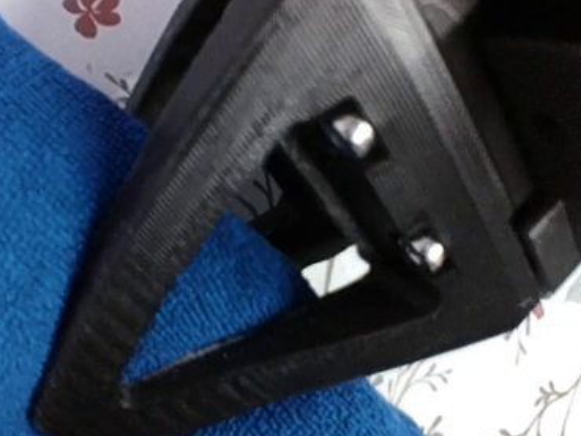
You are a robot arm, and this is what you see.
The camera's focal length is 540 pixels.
The range from the camera to point (520, 52) is 6.2 centimetres.
Point (333, 75) lies at a distance from point (430, 405) of about 11.8 centimetres.
As far as I can tell, point (150, 180) is 6.7 centimetres from the camera.
Point (188, 103) is at a depth of 6.7 centimetres.
The additional distance from the camera to point (430, 405), beyond point (206, 15), is 5.5 centimetres.
